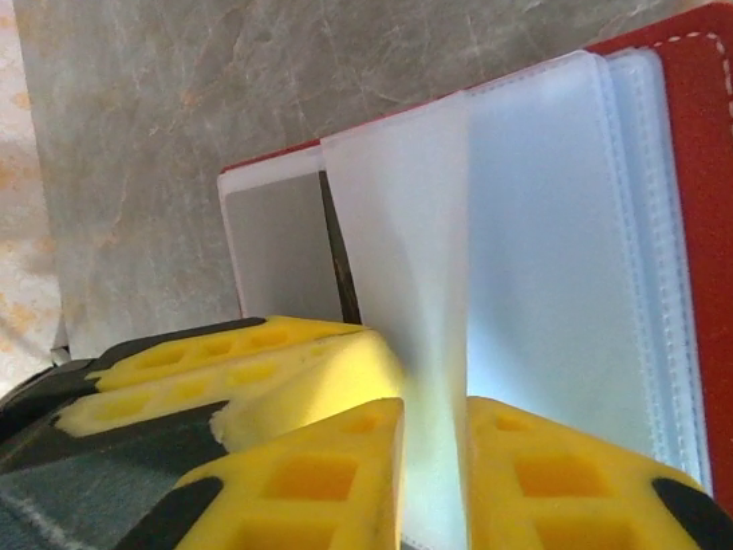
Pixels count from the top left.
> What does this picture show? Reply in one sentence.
Yellow gripper fingers are at an open red holder with white stitching and clear plastic sleeves, lying on a grey marbled surface, with another yellow and black gripper reaching in from the left.
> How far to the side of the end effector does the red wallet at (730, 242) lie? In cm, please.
My estimate is 4.0 centimetres right.
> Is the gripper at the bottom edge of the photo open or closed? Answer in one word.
Open
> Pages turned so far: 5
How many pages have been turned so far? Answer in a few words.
5 pages
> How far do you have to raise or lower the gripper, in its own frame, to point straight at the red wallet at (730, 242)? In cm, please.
Go 3.9 centimetres up.
